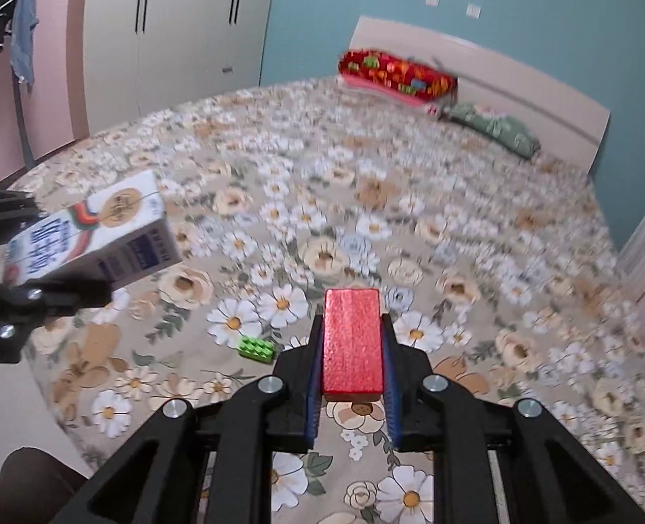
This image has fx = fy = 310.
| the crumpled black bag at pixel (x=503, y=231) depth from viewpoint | not in this picture |
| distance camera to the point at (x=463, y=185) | 872 millimeters |
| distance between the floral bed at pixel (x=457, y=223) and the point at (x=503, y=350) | 358 millimeters |
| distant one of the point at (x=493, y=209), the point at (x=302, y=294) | the point at (x=493, y=209) |
